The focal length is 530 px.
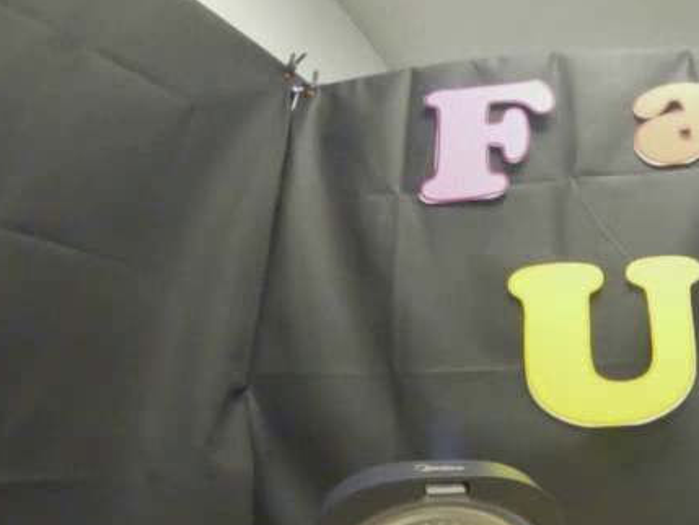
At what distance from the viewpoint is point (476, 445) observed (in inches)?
31.78

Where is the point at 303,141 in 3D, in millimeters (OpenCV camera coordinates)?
(-131, -354, 1324)

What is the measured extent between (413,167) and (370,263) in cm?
26.6

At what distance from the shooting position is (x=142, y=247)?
0.919 metres

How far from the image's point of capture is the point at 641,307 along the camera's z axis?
2.534ft

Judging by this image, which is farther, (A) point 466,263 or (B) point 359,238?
(B) point 359,238

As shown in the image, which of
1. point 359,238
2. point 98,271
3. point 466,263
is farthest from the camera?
point 359,238

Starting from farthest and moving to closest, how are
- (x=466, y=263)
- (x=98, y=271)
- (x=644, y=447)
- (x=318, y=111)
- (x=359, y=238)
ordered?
(x=318, y=111) → (x=359, y=238) → (x=466, y=263) → (x=98, y=271) → (x=644, y=447)

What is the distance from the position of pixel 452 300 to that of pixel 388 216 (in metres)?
0.272

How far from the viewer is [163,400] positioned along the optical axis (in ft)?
2.846

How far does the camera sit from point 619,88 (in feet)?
3.261

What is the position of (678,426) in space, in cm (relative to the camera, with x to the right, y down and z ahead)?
(50.7, 29.1, 65.8)

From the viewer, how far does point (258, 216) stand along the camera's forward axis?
1.208 meters

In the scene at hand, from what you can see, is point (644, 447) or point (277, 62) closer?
point (644, 447)

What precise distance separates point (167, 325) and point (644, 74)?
116.8cm

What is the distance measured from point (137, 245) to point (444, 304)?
23.12 inches

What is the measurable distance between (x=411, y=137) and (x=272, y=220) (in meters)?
0.388

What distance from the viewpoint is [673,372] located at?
69.6 centimetres

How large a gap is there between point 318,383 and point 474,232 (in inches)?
17.77

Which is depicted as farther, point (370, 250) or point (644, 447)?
point (370, 250)

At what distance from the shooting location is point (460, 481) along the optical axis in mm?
382

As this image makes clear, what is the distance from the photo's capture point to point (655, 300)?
2.484 feet

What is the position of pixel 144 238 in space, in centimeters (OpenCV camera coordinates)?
(-38.9, -5.8, 92.6)
